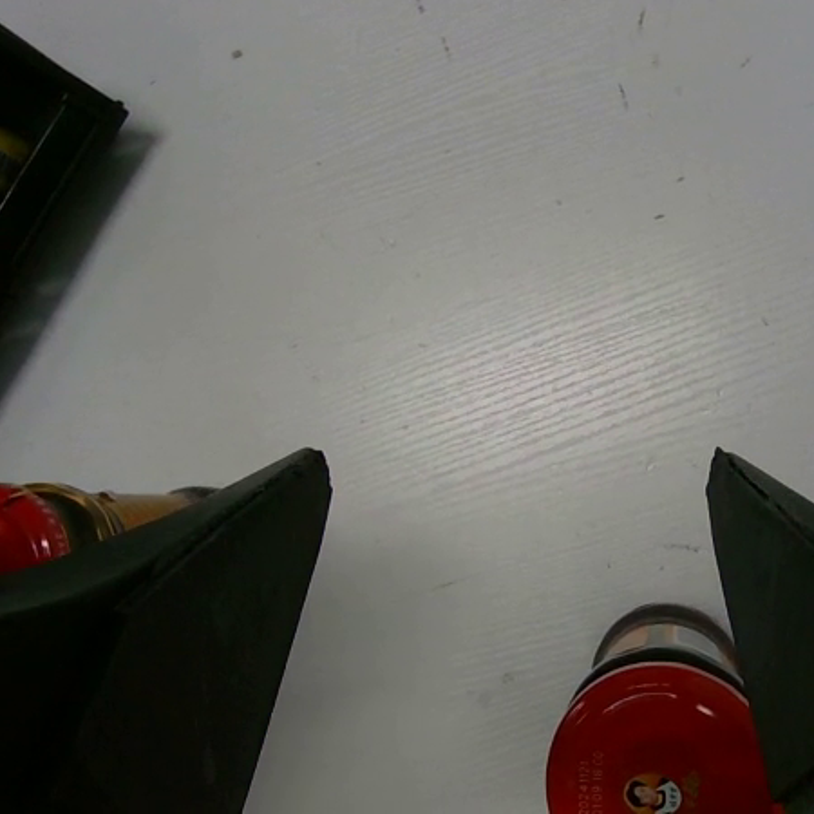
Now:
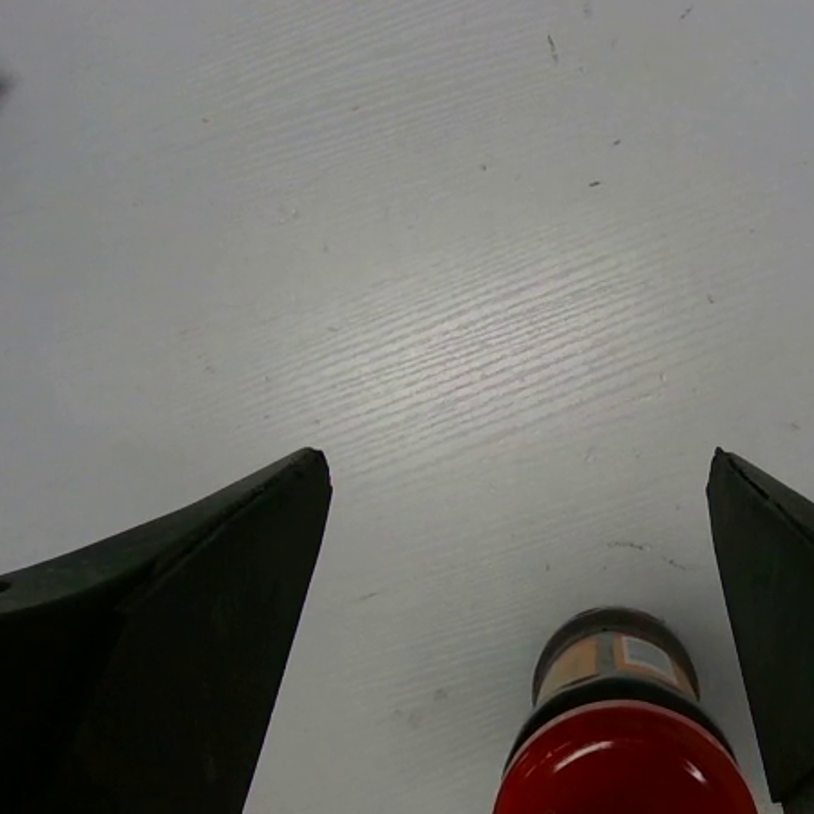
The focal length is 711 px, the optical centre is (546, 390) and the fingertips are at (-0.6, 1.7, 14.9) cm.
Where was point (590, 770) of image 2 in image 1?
[631, 716]
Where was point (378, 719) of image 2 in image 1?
[451, 698]
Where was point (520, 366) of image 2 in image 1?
[588, 380]
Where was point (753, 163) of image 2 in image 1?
[807, 197]
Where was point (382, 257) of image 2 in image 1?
[467, 282]
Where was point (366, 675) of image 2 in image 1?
[441, 657]
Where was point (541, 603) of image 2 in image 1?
[602, 598]
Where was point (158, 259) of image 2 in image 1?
[275, 283]
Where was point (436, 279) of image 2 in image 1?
[515, 302]
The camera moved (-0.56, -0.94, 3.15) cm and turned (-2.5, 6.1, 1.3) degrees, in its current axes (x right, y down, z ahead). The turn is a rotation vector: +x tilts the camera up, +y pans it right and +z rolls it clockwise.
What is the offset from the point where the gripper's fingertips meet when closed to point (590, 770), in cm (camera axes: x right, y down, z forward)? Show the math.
Same point in image 1: (631, 716)
Lens distortion: small
Without the rotation = (631, 716) rotated by (2.5, -6.1, -1.3) degrees = (561, 676)
Disparity in y = 676 - 770 = -94 px
Pixels from centre = 676 - 390 = 286 px
Depth = (focal length * move down - pixels from centre * move ahead) / disparity = (711 * (-0.94) - 286 * 3.15) / (-94) = (-668.34 - 900.9) / (-94) = -1569.24 / (-94) = 16.7 cm
Right of the camera = (x - centre x) * depth / focal length = (590 - 546) * 16.7 / 711 = 1.0 cm
Down from the camera = (y - centre y) * depth / focal length = (770 - 390) * 16.7 / 711 = 8.9 cm
Offset = (right, down, depth) - fingertips = (1.0, 8.9, 16.7) - (-0.6, 1.7, 14.9) = (1.6, 7.2, 1.8) cm
If I closed now, would that point be between the fingertips? no
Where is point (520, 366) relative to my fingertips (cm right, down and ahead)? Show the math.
Same point in image 1: (588, 380)
Lens distortion: small
Without the rotation = (588, 380) rotated by (2.5, -6.1, -1.3) degrees = (512, 349)
Disparity in y = 349 - 366 = -17 px
Pixels from centre = 349 - 390 = -41 px
Depth = (focal length * move down - pixels from centre * move ahead) / disparity = (711 * (-0.94) - (-41) * 3.15) / (-17) = (-668.34 - (-129.15)) / (-17) = -539.19 / (-17) = 31.7 cm
Right of the camera = (x - centre x) * depth / focal length = (520 - 546) * 31.7 / 711 = -1.2 cm
Down from the camera = (y - centre y) * depth / focal length = (366 - 390) * 31.7 / 711 = -1.1 cm
Offset = (right, down, depth) - fingertips = (-1.2, -1.1, 31.7) - (-0.6, 1.7, 14.9) = (-0.6, -2.8, 16.8) cm
If I closed now, would that point be between the fingertips? no
